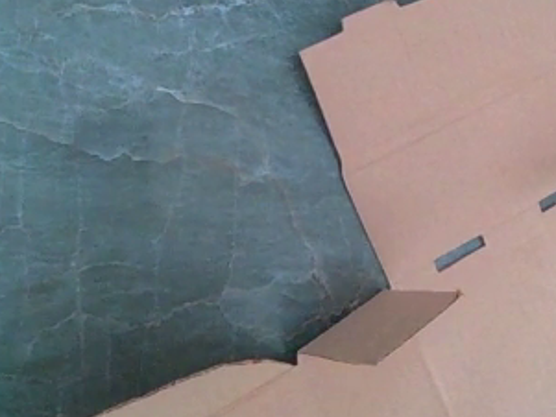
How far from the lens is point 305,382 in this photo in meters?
0.233

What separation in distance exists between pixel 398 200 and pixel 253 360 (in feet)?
0.229

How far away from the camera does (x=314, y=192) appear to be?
234 millimetres

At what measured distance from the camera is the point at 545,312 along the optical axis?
0.256 metres

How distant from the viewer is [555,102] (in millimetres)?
251

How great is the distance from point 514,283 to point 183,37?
0.459ft

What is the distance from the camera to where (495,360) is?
0.827 feet

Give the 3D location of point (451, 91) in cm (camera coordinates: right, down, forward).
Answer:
(5.9, -4.0, 24.2)

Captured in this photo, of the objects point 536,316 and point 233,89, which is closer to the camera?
point 233,89

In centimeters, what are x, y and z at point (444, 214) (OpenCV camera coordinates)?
(5.7, 0.2, 24.4)

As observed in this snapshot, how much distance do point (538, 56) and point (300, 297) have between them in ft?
0.391

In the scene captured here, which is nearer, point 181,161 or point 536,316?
point 181,161

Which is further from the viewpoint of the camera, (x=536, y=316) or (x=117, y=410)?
(x=536, y=316)

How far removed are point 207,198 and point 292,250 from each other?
32 mm

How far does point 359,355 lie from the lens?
210mm

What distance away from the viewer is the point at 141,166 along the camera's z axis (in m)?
0.221

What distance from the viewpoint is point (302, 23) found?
0.229m

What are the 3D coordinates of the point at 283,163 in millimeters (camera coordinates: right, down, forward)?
(2, -14, 231)

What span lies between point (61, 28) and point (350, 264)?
11.3 cm

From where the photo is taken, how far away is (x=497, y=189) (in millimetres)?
248

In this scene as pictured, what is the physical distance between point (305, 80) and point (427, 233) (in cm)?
6.6
